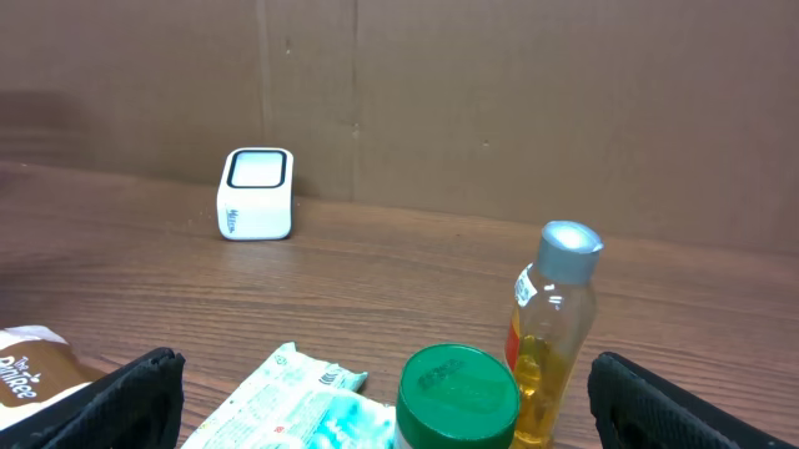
What would the coordinates of the small white scanner be in the camera's reference frame (x right, y down, z forward), in m?
=> (-0.172, -0.036, 0.503)
In the camera's frame, with x right, y down, z forward, what is the (x, y, z) position of the jar in m?
=> (0.032, 0.090, 0.207)
